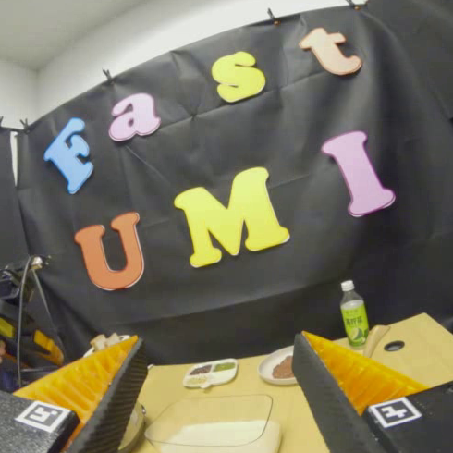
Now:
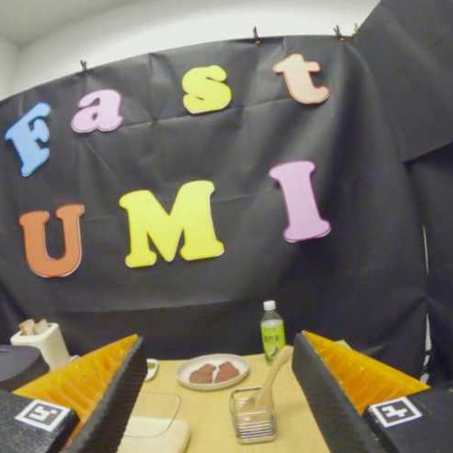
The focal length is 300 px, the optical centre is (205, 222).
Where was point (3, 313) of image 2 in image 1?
[72, 333]
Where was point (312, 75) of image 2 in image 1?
[340, 46]
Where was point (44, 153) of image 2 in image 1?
[88, 167]
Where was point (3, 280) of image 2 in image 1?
[67, 300]
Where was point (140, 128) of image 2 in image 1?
[181, 126]
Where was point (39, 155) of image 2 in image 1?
[83, 170]
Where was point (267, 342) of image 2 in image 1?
[350, 325]
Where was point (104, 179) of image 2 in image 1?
[154, 183]
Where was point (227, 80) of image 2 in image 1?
[257, 64]
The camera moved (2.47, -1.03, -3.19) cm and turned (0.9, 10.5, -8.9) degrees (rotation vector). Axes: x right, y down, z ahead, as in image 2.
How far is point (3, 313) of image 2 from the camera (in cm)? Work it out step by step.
In image 1: (72, 333)
Lens distortion: too large to triangulate
Depth: about 100.1 cm
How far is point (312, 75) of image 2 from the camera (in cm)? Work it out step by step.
In image 1: (340, 46)
Lens distortion: too large to triangulate
Depth: about 101.1 cm
